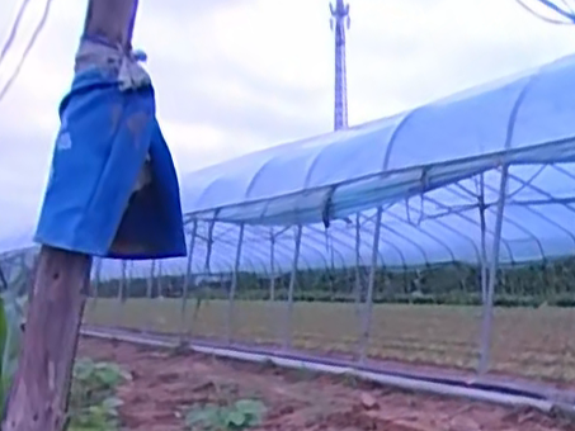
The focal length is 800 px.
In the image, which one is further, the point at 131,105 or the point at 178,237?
the point at 178,237

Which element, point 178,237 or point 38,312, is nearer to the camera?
point 38,312

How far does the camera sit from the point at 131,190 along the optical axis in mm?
1004

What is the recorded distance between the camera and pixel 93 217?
1006mm

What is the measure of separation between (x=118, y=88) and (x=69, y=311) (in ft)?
0.935

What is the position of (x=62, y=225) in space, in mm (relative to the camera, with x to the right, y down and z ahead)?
(-268, 11, 966)

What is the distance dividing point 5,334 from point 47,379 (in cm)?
122.5

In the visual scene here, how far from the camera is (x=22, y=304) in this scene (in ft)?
7.045

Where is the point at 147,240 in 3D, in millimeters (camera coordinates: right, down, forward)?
(-183, 32, 1058)

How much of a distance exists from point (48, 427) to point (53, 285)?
17.1 centimetres

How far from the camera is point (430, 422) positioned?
2688 millimetres

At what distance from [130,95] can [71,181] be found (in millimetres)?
123

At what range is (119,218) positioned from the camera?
1010 mm

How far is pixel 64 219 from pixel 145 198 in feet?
0.337

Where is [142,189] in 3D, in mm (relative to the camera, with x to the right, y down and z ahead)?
(-178, -32, 992)

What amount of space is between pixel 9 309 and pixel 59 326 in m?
1.083

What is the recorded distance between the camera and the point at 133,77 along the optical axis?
91.6 cm

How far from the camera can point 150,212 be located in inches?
40.46

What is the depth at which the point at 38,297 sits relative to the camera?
0.993 metres

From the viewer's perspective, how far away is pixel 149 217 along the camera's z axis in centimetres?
103.5

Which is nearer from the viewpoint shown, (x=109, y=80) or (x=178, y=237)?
(x=109, y=80)
